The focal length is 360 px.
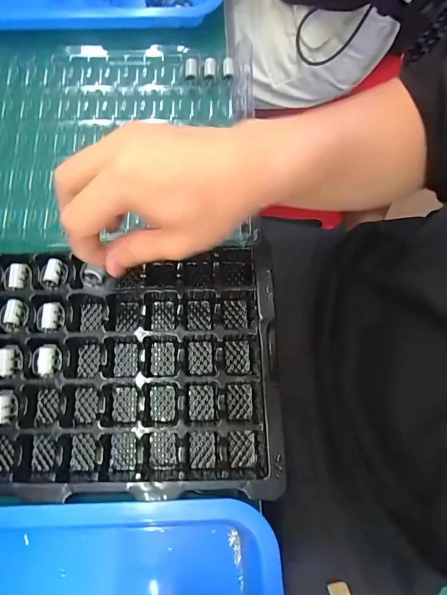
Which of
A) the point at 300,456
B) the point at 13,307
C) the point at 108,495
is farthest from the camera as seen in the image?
the point at 300,456

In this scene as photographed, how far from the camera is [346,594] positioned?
38.7cm

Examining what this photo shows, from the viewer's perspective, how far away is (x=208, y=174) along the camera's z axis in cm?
20.3

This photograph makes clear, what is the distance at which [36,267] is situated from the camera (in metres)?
0.301

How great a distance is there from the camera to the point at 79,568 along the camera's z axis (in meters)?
0.302

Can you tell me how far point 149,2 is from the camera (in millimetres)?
407

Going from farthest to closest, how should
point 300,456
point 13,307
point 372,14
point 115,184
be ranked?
point 372,14 > point 300,456 > point 13,307 > point 115,184

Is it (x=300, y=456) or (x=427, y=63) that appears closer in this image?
(x=427, y=63)

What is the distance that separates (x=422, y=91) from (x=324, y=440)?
35.3 cm

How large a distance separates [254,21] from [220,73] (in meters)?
0.337

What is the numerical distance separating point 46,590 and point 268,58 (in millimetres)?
779

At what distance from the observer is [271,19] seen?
2.015 ft

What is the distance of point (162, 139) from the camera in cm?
20.3

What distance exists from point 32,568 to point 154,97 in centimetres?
46.8

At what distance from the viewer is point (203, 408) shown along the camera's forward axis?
1.004ft

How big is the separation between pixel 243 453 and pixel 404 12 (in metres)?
0.719

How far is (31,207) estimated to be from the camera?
331 mm

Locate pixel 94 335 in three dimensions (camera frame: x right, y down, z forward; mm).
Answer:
(-110, 31, 286)

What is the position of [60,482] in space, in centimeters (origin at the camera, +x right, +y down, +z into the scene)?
(-12.4, 13.9, 25.4)

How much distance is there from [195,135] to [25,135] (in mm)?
246

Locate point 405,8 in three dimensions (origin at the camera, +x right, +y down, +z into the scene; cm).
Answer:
(28.1, -46.0, 60.7)

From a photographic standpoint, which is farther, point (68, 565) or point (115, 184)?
point (68, 565)

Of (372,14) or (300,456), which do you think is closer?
(300,456)
